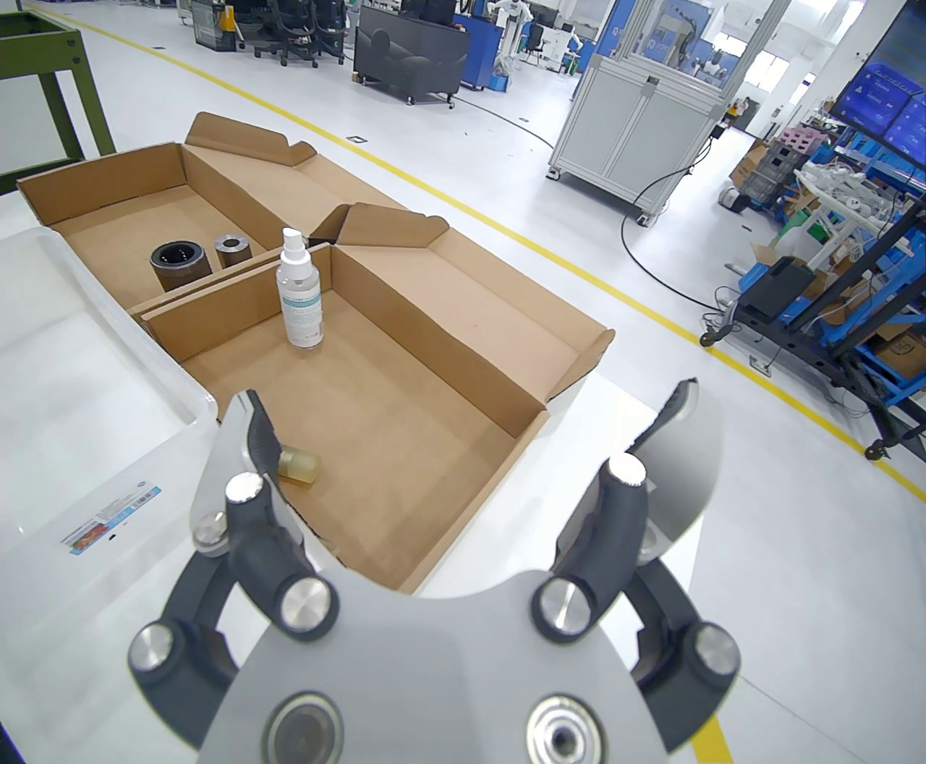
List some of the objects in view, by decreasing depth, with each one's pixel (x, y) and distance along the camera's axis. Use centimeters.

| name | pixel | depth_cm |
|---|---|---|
| black office chair | [534, 44] | 629.4 |
| cardboard box | [749, 163] | 381.0 |
| blue cabinet | [485, 36] | 376.3 |
| black office chair | [328, 17] | 335.7 |
| black office chair | [293, 31] | 322.3 |
| cardboard box | [227, 176] | 47.1 |
| cardboard box | [438, 362] | 41.2 |
| clear spray bottle | [297, 278] | 32.9 |
| yellow plastic cylinder | [295, 464] | 30.4 |

